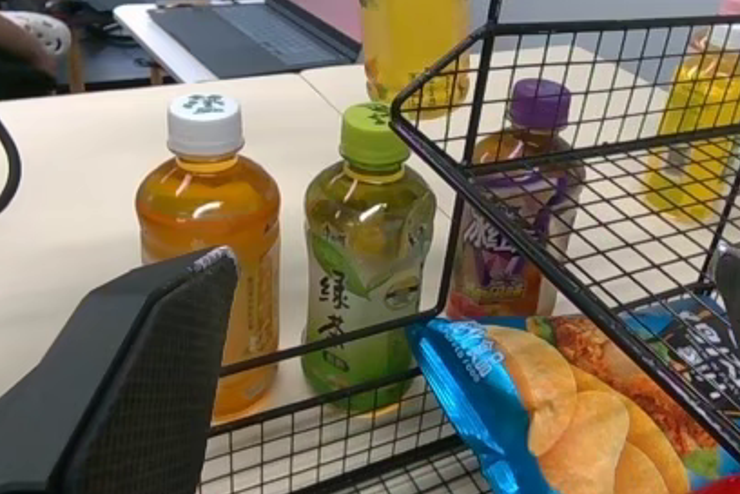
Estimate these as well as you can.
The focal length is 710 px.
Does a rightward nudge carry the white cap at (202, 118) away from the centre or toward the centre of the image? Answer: toward the centre
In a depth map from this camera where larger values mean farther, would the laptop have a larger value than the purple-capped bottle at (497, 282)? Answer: yes
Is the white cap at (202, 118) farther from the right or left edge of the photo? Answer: right
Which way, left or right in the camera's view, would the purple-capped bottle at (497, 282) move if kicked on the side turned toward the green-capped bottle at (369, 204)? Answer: right
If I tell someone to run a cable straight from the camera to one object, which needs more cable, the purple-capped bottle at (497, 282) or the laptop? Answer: the laptop
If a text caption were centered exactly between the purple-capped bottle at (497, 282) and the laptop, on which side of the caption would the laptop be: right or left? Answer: left
